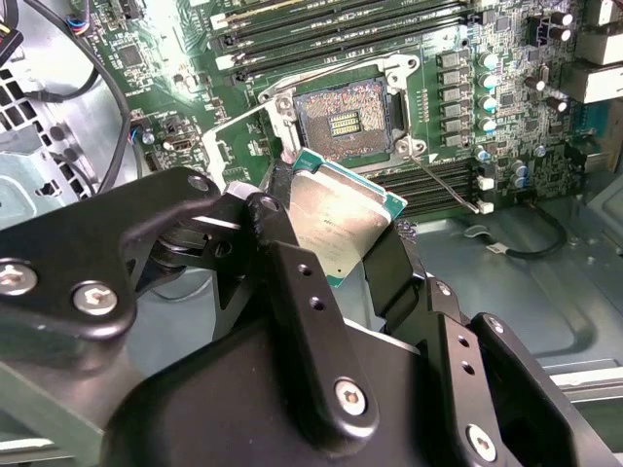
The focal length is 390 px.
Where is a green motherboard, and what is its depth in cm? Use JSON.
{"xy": [394, 88], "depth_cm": 24.2}
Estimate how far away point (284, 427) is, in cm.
6.1
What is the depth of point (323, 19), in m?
0.22
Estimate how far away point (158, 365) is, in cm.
24.0
